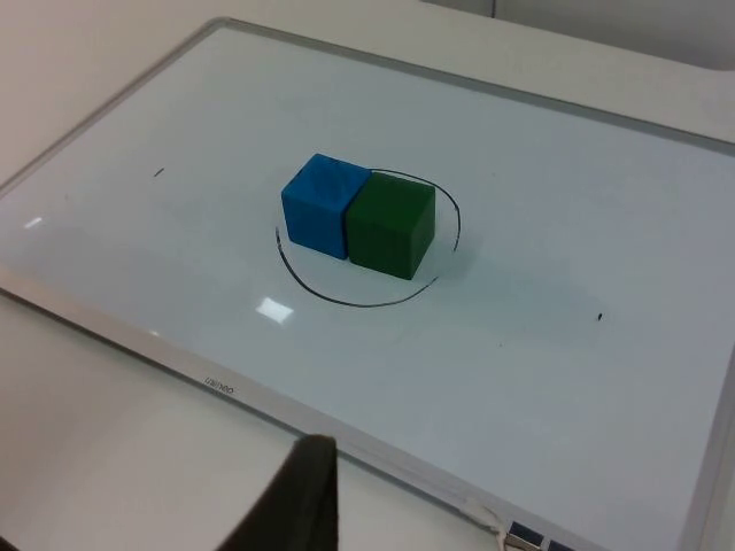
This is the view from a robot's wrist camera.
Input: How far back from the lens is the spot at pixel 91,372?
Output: Depth: 46.8 centimeters.
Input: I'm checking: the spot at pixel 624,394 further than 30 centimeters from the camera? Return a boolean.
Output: true
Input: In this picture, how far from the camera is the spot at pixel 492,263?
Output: Its depth is about 50.5 centimeters.
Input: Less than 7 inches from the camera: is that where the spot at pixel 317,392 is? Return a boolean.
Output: false
